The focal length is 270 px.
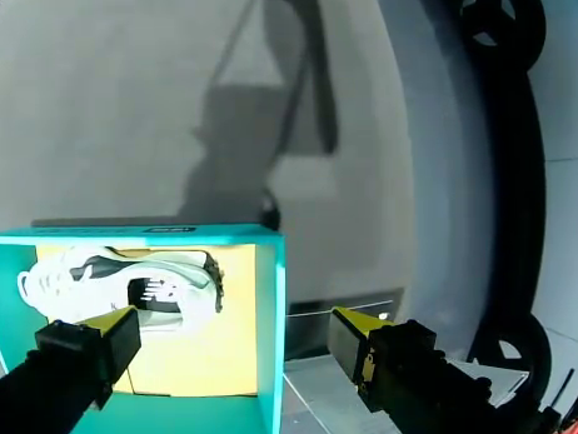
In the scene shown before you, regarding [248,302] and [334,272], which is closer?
[248,302]

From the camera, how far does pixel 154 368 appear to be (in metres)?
0.325

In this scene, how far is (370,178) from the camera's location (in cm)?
40.5

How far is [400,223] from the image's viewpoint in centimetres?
42.5

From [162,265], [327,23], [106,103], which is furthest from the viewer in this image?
[327,23]

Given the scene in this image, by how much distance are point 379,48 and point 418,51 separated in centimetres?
11.4

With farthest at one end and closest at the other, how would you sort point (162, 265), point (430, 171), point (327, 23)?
point (430, 171)
point (327, 23)
point (162, 265)

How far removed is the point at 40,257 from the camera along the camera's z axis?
271mm

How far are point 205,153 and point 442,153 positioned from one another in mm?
434

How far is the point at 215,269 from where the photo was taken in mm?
340

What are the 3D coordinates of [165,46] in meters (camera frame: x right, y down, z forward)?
(-0.177, -0.263, 0.311)

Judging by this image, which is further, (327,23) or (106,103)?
(327,23)

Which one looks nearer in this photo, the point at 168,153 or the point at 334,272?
the point at 168,153

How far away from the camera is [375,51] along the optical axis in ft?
1.321

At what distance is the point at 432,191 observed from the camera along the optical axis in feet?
1.456

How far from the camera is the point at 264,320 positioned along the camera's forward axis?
294mm

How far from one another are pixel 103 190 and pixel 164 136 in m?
0.117

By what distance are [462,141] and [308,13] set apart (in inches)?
15.73

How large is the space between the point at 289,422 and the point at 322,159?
466 millimetres

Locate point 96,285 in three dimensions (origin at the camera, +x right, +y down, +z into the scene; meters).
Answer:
(-0.204, 0.076, 0.224)

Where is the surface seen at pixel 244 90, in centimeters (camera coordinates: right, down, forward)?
(-5.9, -18.2, 34.7)

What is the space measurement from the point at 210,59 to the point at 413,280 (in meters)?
0.501

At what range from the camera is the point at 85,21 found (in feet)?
0.865
